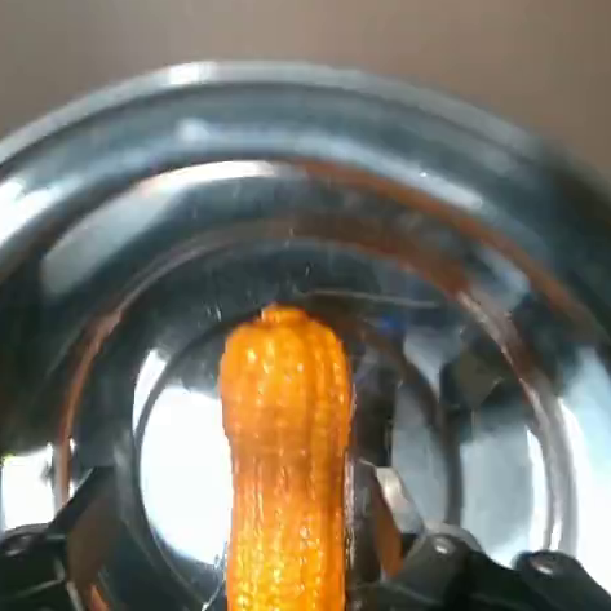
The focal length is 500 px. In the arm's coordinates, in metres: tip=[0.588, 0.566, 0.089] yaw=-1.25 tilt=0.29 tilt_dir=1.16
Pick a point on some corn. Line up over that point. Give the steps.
Corn: at (287, 445)
Spot straight below the gripper: (248, 478)
Offset right in the picture: about 0.018 m
Offset up in the picture: about 0.016 m
Picture right, in the arm's axes = (cos(yaw), sin(yaw)) = (cos(-1.25), sin(-1.25)) = (0.315, -0.949)
Picture up, in the arm's axes = (-sin(yaw), cos(yaw)) = (0.949, 0.315)
Move = offset right * picture right + offset up * picture up = 0.018 * (0.315, -0.949) + 0.016 * (0.949, 0.315) = (0.021, -0.012) m
Target = tip + move = (0.588, 0.566) + (0.021, -0.012) = (0.609, 0.554) m
Length of the move = sqrt(0.021^2 + (-0.012)^2) = 0.024 m
Lined up to begin with (within 0.02 m)? 0.024 >= 0.02, so no
